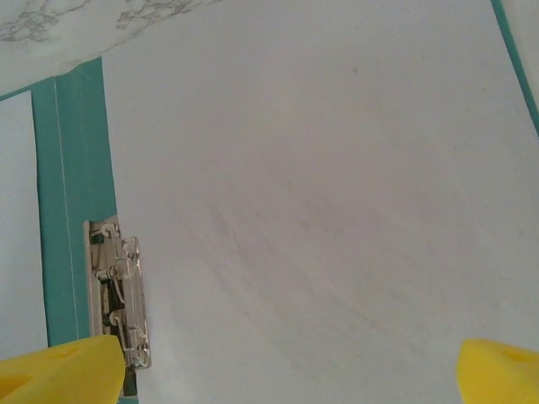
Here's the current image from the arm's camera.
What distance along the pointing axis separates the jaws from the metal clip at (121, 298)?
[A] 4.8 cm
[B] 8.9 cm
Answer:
[B]
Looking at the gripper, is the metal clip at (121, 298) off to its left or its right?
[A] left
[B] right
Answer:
[A]
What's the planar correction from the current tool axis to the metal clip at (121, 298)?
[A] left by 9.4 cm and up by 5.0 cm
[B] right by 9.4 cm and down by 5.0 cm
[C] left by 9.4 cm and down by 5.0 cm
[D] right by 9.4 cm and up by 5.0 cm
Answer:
[C]
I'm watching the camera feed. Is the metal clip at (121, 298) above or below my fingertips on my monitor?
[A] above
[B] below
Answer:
[A]
